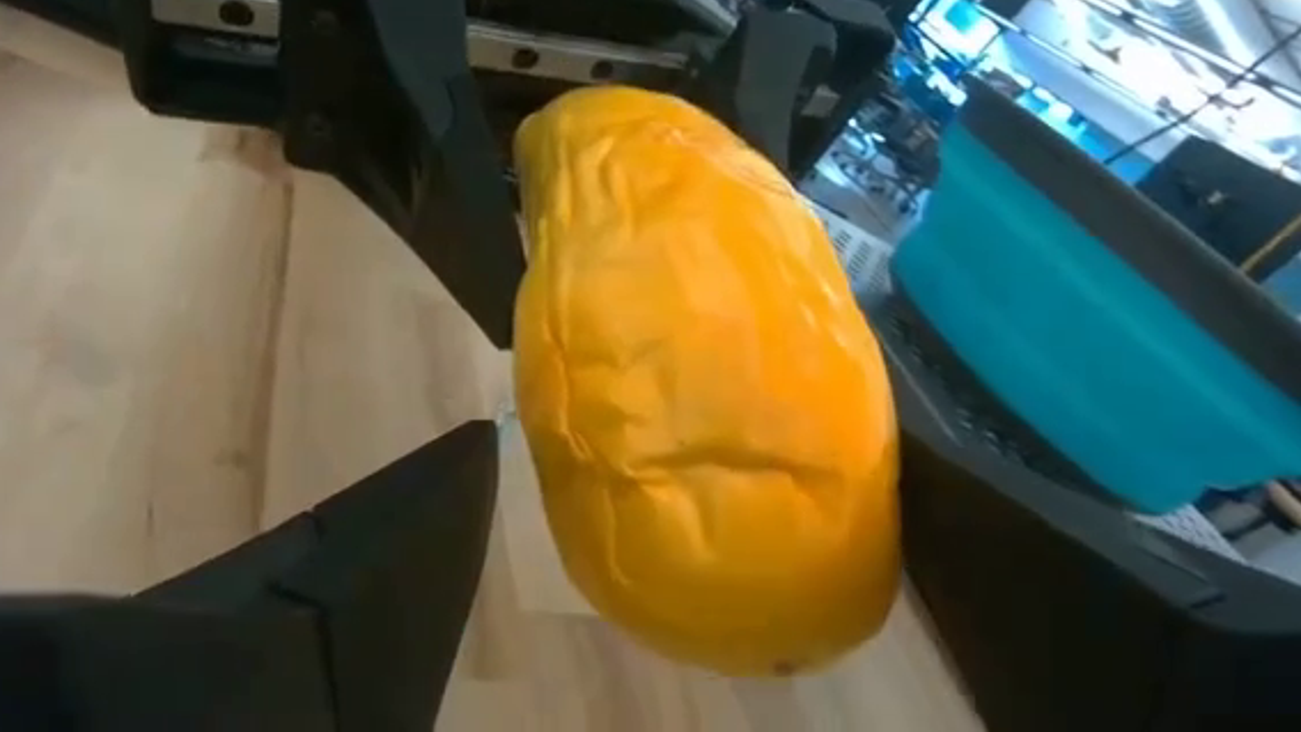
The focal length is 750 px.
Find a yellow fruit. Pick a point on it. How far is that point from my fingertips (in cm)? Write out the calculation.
Where the fingertips would meet: at (712, 450), depth ~ 10.9 cm
Yellow fruit: at (707, 407), depth ~ 8.2 cm
Forward = object depth - fingertip depth = 8.2 - 10.9 = -2.7 cm
Right of the fingertips ~ -0.3 cm
Down from the fingertips ~ -0.9 cm
Straight-line distance = sqrt(forward**2 + right**2 + down**2) = sqrt((-2.7)**2 + (-0.3)**2 + (-0.9)**2) = 2.9 cm
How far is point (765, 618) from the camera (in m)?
0.08
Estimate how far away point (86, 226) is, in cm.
29.3
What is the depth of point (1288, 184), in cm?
232.7
